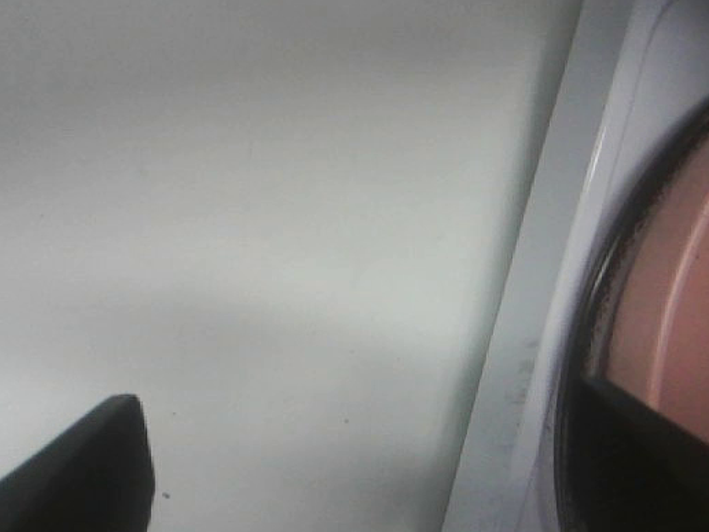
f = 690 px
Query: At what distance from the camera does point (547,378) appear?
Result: 8.0 in.
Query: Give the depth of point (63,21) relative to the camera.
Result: 7.9 in.
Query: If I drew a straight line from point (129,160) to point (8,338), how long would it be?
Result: 2.5 in.
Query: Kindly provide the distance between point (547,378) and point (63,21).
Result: 7.0 in.
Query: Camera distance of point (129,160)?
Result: 8.3 in.
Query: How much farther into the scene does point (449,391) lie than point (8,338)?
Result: 1.8 in.
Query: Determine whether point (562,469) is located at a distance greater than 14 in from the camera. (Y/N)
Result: N.
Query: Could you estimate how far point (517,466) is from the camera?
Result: 8.1 in.
